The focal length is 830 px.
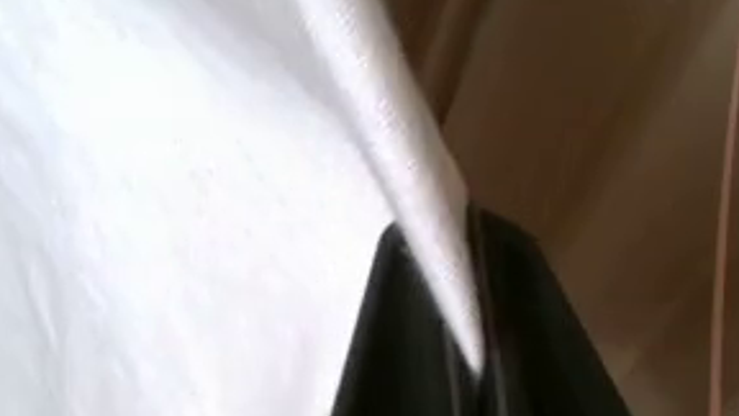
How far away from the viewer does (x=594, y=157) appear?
730 mm

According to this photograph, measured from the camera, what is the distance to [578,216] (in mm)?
777

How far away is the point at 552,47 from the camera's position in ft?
2.359

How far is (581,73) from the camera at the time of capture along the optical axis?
700mm

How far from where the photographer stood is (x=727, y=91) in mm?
587

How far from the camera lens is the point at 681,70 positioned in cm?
61.4

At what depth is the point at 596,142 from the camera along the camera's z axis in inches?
28.28
